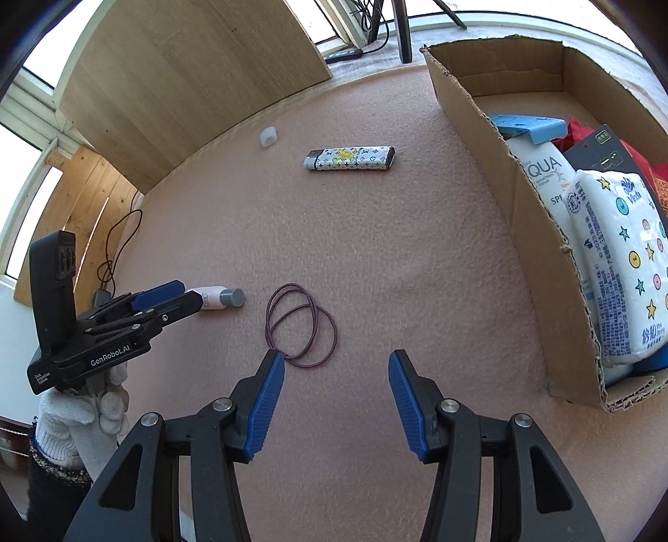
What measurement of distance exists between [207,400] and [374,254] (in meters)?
0.19

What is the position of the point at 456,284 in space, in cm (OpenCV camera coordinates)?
(7.1, -0.3, 14.0)

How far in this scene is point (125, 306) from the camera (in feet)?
0.64

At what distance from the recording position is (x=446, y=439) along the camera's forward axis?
0.06 metres

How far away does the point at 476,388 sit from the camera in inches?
4.62

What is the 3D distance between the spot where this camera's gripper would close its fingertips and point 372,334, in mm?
34

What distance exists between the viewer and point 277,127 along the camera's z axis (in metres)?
0.29

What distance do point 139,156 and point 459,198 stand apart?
63.6 centimetres

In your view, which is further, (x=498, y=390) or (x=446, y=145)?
(x=446, y=145)

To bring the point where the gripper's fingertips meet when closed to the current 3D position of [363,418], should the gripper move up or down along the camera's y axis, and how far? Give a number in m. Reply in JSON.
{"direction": "down", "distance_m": 0.040}

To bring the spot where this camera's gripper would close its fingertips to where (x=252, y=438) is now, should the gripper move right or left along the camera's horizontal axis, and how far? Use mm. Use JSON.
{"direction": "left", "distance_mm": 27}

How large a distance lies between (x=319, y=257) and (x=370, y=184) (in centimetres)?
7.1

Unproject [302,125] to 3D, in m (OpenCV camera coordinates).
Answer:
(-0.039, -0.196, 0.262)

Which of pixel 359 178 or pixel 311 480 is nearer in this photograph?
pixel 311 480

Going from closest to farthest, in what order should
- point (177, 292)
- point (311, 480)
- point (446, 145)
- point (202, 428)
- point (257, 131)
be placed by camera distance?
point (202, 428)
point (311, 480)
point (446, 145)
point (177, 292)
point (257, 131)

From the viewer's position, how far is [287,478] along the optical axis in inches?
5.72

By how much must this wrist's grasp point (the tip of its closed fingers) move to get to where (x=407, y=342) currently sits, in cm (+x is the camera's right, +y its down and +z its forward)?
(4.0, -0.6, 1.4)

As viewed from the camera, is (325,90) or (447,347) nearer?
(447,347)

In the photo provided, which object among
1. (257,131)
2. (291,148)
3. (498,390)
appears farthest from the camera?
(257,131)

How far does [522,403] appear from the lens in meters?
0.10

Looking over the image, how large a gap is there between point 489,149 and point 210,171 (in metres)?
0.37

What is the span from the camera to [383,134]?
0.659 ft

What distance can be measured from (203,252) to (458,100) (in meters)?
0.28

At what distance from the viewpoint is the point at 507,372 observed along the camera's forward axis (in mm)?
112

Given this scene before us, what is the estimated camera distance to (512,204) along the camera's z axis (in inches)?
4.26

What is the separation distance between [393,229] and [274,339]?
0.380 ft

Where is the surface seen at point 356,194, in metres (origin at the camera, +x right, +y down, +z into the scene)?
(0.017, -0.074, 0.191)
